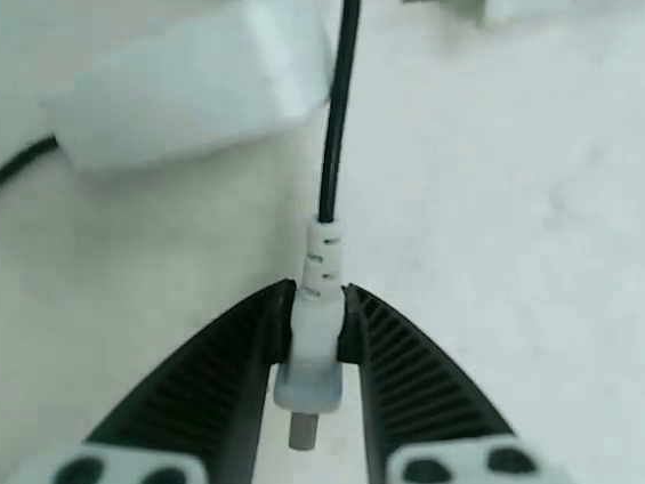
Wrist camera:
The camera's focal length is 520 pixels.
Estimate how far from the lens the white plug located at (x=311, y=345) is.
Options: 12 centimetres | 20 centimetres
12 centimetres
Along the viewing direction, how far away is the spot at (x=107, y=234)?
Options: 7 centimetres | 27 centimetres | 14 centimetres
14 centimetres
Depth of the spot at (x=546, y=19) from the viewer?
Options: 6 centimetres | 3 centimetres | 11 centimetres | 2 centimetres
11 centimetres
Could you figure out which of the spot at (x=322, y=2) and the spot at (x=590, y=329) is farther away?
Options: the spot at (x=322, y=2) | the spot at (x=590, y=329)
the spot at (x=590, y=329)
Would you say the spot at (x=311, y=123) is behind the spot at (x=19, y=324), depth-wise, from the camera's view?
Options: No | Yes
No
